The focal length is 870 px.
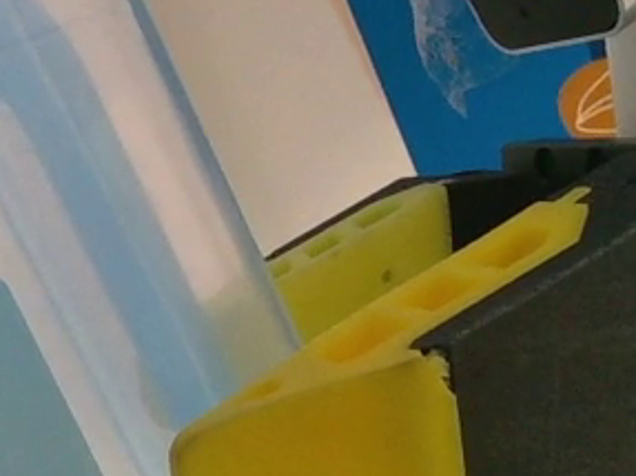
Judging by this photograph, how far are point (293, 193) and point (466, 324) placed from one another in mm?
557

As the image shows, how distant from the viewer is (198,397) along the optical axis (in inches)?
5.31

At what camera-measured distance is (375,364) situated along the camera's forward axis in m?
0.102

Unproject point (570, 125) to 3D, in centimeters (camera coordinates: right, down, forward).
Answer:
(16.9, -7.5, 61.4)

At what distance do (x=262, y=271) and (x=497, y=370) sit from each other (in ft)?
0.194

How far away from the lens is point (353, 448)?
0.103m

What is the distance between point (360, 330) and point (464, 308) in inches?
0.56

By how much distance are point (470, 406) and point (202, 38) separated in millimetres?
563

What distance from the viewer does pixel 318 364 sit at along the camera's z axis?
0.359 feet

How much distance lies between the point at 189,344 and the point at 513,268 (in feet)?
0.173

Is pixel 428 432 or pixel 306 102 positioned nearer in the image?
pixel 428 432

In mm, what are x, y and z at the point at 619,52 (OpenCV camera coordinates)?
(53, -33, 163)

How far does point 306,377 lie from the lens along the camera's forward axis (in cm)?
10.8

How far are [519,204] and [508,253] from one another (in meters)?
0.051

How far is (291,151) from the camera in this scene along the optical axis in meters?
0.646

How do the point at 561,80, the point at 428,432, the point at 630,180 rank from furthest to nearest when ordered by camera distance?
1. the point at 561,80
2. the point at 630,180
3. the point at 428,432

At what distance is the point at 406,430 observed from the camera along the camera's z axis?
0.327 ft

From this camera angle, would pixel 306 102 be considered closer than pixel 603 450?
No

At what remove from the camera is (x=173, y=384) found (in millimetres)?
133

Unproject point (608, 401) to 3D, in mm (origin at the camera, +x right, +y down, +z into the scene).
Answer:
(34, 20, 105)

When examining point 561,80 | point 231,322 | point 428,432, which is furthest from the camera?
point 561,80

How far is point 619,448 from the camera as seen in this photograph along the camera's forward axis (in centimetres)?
10.6

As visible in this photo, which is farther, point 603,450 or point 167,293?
point 167,293
